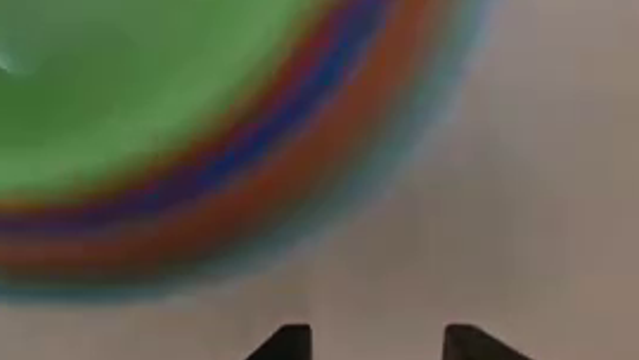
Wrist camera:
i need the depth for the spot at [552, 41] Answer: Approximately 13.8 centimetres
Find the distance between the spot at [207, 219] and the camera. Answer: Approximately 13.1 centimetres
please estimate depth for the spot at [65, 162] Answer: Approximately 12.7 centimetres
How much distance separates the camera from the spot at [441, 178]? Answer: Approximately 13.7 centimetres
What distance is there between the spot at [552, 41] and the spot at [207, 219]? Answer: Approximately 6.8 centimetres
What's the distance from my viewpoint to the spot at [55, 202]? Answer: Approximately 12.6 centimetres
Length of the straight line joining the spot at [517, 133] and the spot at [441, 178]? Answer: Approximately 1.6 centimetres
